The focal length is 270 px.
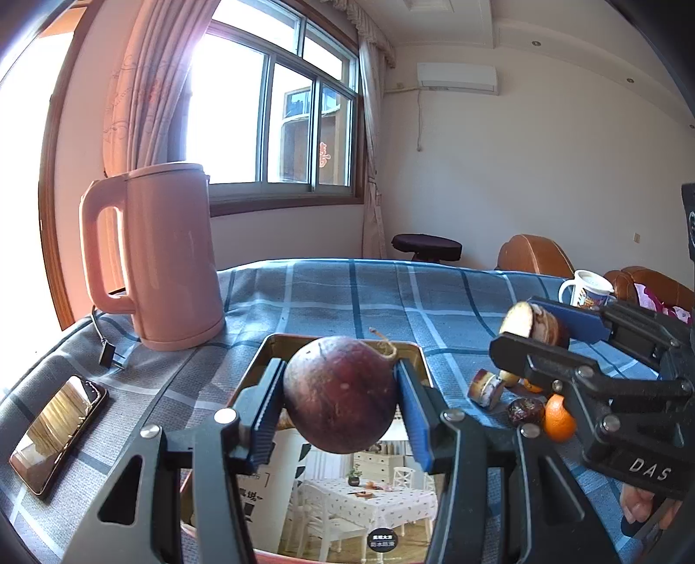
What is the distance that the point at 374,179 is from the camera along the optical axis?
228.8 cm

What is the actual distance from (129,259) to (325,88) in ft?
6.944

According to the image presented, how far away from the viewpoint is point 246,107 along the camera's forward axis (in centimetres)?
111.8

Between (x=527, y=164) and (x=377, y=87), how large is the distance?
1.535 metres

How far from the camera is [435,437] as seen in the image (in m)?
0.069

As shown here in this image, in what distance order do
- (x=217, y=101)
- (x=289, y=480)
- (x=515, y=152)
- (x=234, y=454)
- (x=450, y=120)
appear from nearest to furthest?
1. (x=234, y=454)
2. (x=289, y=480)
3. (x=217, y=101)
4. (x=515, y=152)
5. (x=450, y=120)

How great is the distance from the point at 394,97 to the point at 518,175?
56.74 inches

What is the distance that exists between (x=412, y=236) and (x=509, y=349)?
2.260m

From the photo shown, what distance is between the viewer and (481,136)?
187.6 centimetres

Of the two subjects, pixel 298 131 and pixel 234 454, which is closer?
pixel 234 454

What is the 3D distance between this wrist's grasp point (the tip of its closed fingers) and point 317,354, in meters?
0.034

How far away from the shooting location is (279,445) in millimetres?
179

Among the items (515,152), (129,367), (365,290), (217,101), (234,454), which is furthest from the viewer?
(515,152)

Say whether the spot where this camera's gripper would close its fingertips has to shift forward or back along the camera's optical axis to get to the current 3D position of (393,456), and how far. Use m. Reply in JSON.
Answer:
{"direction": "forward", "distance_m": 0.042}

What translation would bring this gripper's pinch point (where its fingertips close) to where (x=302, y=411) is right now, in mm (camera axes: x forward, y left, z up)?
(-42, 13, -6)

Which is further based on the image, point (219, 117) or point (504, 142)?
point (504, 142)

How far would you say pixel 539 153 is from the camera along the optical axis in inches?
64.96

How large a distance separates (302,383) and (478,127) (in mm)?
2727

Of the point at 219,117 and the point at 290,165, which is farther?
the point at 290,165

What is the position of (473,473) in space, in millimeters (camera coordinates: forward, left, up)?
(50, -34, -45)

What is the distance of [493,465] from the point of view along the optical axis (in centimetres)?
6.0

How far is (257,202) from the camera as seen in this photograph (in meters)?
1.286

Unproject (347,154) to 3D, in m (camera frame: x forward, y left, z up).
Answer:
(2.120, -0.071, 1.269)

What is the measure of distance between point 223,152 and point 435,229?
1998mm

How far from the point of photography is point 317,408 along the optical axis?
87 millimetres

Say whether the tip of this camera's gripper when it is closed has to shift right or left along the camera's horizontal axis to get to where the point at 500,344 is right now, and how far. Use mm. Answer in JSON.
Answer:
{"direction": "right", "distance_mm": 72}

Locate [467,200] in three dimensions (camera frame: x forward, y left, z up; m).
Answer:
(2.171, -1.195, 0.908)
